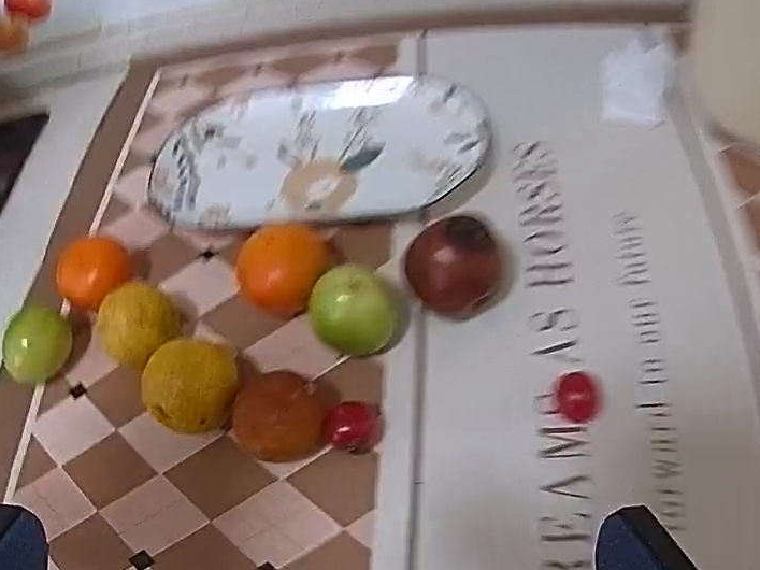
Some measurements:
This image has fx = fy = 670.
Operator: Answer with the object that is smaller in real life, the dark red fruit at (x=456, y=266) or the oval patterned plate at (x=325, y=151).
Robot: The dark red fruit.
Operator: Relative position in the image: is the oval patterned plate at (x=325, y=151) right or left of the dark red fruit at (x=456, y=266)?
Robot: Left.
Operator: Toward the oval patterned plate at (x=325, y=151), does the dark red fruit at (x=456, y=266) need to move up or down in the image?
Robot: Up.
